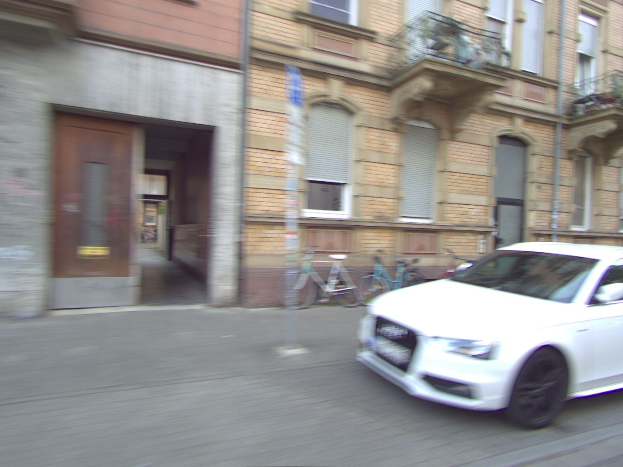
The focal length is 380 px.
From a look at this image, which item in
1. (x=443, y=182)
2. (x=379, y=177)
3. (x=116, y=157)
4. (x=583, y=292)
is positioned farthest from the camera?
(x=443, y=182)

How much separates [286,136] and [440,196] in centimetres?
514

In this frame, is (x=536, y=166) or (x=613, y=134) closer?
(x=536, y=166)

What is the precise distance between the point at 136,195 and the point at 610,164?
12.7m

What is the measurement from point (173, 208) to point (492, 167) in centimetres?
1140

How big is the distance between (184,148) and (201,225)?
4601mm

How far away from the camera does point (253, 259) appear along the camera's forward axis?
6.81 meters

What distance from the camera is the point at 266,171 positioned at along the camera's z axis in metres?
6.88

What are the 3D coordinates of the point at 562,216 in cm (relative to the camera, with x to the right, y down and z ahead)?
(670, -43, 1060)

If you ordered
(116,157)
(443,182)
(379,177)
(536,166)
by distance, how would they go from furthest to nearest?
(536,166), (443,182), (379,177), (116,157)

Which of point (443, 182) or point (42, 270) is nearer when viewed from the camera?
point (42, 270)

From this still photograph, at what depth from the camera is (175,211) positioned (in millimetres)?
14296

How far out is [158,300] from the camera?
21.9 ft

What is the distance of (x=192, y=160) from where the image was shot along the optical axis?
34.9 ft

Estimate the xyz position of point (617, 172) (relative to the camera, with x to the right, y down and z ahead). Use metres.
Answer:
(9.10, -1.76, 11.89)

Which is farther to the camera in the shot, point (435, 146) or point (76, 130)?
point (435, 146)

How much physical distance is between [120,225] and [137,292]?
1.65 metres

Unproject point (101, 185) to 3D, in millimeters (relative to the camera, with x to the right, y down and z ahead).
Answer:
(-3425, -744, 6078)

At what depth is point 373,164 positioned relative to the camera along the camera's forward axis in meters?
7.89

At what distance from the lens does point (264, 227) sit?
6.98 meters

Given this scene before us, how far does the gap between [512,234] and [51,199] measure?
10.3 meters

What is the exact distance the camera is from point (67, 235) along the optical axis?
19.3ft

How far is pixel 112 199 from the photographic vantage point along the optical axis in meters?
6.17
